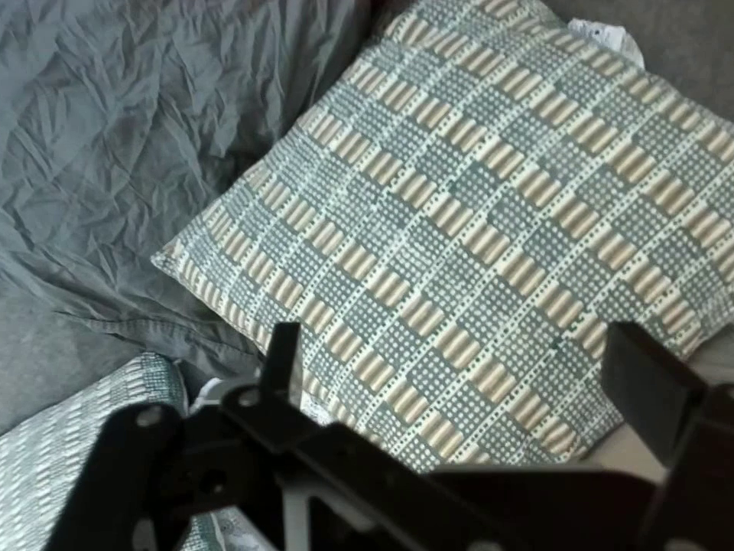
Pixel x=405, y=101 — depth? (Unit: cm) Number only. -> 52.2
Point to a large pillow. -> x=436, y=230
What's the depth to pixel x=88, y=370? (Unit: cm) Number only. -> 90.2
